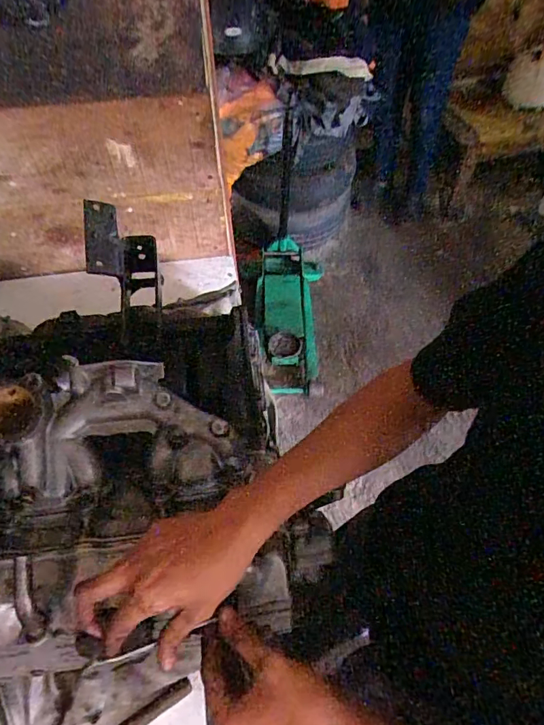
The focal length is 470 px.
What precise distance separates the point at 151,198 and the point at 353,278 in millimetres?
1262

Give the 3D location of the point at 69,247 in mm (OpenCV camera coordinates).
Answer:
(-413, -234, 952)

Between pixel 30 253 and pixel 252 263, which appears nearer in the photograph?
pixel 30 253

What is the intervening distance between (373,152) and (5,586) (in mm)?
1974

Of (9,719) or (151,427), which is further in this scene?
(9,719)

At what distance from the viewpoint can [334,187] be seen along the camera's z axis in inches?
76.69

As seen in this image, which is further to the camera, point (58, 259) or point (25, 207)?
point (58, 259)

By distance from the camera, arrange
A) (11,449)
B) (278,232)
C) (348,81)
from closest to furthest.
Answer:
(11,449) → (348,81) → (278,232)

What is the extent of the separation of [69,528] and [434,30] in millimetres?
1961

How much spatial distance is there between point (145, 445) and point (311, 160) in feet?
5.019

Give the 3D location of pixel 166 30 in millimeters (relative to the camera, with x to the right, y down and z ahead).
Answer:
(-152, -478, 672)

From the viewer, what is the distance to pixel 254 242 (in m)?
2.024

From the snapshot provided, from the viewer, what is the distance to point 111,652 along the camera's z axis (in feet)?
1.197

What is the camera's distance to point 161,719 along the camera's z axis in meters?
0.592

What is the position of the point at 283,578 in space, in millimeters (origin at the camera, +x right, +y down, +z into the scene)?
(11, 202, 436)

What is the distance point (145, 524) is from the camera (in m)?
0.461

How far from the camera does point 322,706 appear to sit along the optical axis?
348mm

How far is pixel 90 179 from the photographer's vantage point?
835 millimetres

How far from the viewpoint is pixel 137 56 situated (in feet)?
2.334

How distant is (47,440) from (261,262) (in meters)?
1.420

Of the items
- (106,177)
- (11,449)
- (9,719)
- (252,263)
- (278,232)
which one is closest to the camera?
(11,449)

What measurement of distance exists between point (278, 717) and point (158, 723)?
0.345 meters

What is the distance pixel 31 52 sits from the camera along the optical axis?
674 millimetres
